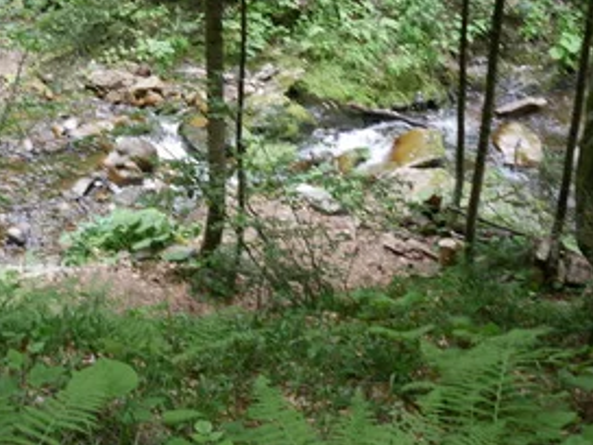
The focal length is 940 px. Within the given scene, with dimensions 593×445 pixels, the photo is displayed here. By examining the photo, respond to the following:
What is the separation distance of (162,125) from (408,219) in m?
3.20

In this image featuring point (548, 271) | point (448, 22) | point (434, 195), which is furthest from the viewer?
point (448, 22)

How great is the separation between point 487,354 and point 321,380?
1061mm

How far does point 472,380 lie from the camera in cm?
379

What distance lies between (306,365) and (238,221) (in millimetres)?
1883

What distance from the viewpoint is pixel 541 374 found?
4.67 meters

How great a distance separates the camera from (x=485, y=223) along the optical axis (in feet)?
32.9

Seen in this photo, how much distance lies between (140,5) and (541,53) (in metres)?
7.90

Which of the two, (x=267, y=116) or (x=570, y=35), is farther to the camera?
(x=570, y=35)

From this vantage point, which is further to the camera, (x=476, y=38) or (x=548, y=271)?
(x=476, y=38)

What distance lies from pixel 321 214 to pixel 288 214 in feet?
1.12

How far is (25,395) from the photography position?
3616 mm

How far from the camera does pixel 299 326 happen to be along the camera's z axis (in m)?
5.56

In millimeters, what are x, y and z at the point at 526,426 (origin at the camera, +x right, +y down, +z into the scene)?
(850, 755, 3776)

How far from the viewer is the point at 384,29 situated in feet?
43.3

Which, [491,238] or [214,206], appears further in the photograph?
[491,238]

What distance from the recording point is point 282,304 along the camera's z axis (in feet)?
21.5

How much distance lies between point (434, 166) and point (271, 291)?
506 cm

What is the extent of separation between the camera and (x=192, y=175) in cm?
706

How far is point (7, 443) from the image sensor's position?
3.05 meters

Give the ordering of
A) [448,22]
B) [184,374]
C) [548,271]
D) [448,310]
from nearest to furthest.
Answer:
[184,374] → [448,310] → [548,271] → [448,22]

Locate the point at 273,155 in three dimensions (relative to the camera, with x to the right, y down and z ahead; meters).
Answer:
(-0.23, -0.67, 9.49)

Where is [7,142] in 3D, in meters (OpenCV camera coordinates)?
(-3.30, -0.90, 10.46)
